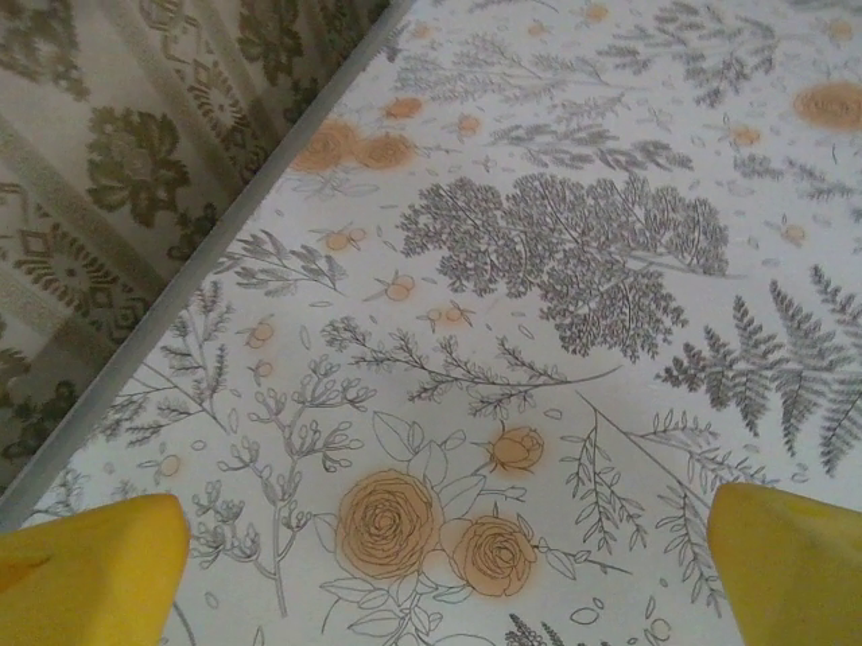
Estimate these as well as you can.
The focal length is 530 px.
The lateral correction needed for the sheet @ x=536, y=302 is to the right.
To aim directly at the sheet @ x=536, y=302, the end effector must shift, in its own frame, down.
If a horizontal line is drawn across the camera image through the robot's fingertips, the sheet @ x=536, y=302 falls above it.
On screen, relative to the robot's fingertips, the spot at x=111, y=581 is lower.
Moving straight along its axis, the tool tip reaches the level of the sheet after 5.9 in.
